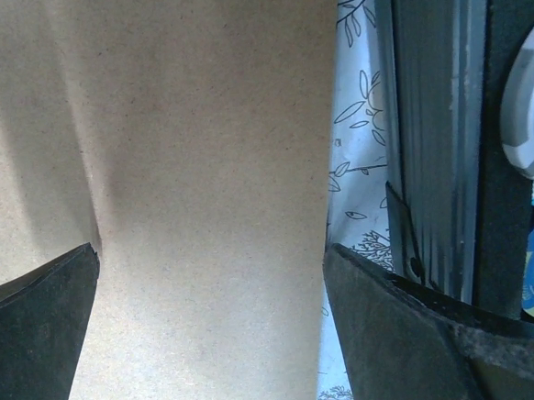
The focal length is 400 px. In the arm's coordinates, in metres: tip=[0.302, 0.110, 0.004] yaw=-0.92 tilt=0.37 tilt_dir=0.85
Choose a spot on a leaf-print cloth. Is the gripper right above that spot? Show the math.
Leaf-print cloth: at (357, 218)
Where the gripper would land: (209, 247)
Offset right in the picture ≈ 0.053 m
Offset up in the picture ≈ 0.015 m
Picture right, in the arm's axes = (cos(yaw), sin(yaw)) = (cos(-0.92), sin(-0.92)) = (0.606, -0.796)
Picture up, in the arm's axes = (-sin(yaw), cos(yaw)) = (0.796, 0.606)
Move = offset right * picture right + offset up * picture up = 0.053 * (0.606, -0.796) + 0.015 * (0.796, 0.606) = (0.044, -0.033) m
Target = tip + move = (0.302, 0.110) + (0.044, -0.033) = (0.346, 0.077) m
Distance to move = sqrt(0.044^2 + (-0.033)^2) = 0.055 m
Lined up (within 0.02 m)? 0.055 >= 0.02, so no
